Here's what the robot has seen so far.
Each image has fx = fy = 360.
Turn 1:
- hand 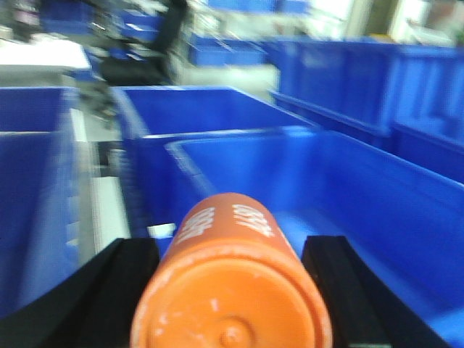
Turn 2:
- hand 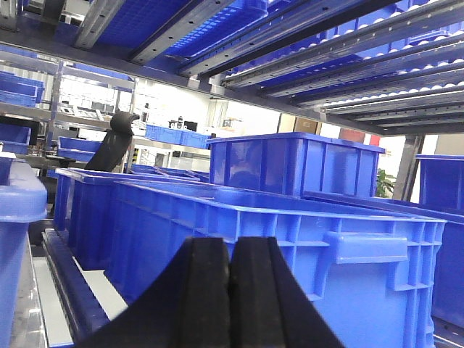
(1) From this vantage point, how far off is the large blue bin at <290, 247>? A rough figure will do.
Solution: 12 inches
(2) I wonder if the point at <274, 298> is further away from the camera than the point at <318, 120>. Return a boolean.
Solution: false
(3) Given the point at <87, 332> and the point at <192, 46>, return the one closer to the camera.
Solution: the point at <87, 332>
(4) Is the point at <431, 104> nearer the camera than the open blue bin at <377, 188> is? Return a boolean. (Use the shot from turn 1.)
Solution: false
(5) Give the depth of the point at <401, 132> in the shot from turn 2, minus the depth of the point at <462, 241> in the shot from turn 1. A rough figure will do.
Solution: 37 inches
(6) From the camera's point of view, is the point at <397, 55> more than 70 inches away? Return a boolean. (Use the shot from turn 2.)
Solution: false
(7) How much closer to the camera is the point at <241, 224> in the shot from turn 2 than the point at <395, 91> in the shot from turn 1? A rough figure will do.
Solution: 16 inches
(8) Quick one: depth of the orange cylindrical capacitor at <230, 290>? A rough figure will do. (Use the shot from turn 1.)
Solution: 3 inches
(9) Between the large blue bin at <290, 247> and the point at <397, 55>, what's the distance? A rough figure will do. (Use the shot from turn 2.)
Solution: 26 inches
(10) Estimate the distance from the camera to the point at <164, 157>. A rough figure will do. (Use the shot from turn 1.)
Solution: 23 inches
